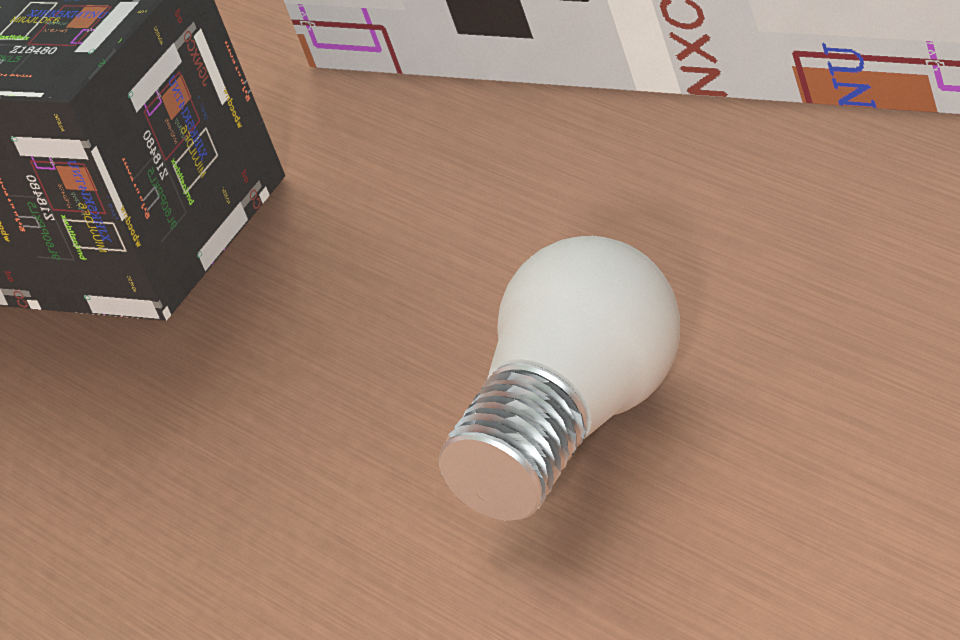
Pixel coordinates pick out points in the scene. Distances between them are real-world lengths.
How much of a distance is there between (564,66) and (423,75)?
50mm

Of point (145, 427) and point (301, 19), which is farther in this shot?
point (301, 19)

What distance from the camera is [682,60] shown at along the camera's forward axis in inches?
33.77

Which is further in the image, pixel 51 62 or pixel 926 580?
pixel 51 62

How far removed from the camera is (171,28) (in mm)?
846

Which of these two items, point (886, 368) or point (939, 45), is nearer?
point (886, 368)

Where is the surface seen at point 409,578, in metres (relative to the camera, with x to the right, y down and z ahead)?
(-0.016, 0.058, 0.741)

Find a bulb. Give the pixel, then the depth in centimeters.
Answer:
[560, 370], 73.3 centimeters

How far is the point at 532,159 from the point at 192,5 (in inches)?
3.81

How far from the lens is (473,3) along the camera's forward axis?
0.884 m

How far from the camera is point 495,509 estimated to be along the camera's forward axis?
731 mm

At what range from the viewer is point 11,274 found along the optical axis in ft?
2.861

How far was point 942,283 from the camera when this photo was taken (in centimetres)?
76.8

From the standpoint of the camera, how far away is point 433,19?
2.941ft

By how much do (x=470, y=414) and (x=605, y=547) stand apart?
4.2 centimetres

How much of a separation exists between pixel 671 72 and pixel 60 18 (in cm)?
15.9

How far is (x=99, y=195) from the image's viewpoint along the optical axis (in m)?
0.833

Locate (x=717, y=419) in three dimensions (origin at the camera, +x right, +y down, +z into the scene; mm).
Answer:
(54, 23, 753)
